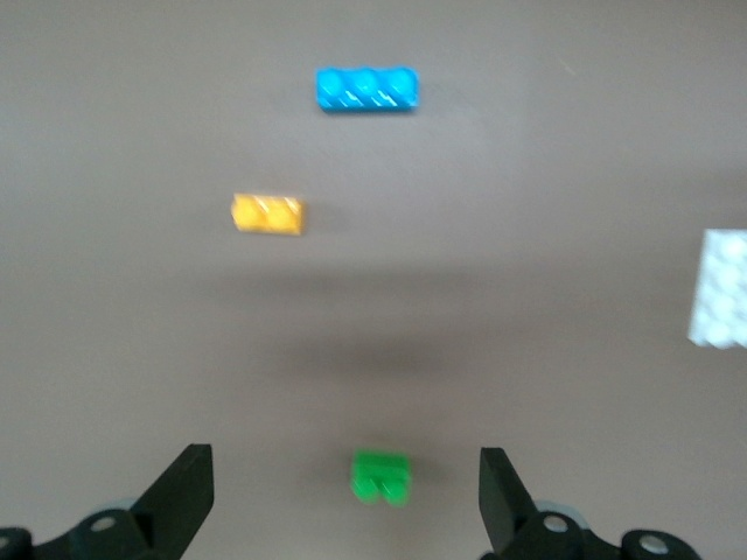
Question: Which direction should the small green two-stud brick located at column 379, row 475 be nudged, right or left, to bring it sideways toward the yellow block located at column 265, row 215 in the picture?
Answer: left

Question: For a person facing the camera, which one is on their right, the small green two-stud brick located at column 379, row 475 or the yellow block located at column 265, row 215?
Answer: the yellow block

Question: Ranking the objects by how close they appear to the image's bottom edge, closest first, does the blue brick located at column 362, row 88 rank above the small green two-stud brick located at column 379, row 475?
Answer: no

